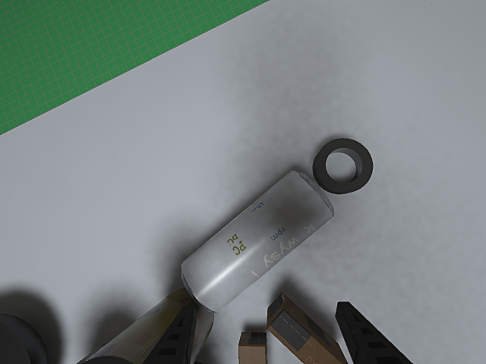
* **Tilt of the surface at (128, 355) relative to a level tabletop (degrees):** 90
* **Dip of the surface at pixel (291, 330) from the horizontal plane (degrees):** 0
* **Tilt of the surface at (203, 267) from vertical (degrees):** 66
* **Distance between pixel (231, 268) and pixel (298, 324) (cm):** 6.6
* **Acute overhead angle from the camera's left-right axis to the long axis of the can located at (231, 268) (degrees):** 40
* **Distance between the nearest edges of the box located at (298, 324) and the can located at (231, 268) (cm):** 2.6
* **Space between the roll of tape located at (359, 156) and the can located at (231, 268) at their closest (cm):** 1.1
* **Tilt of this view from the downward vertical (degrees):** 9
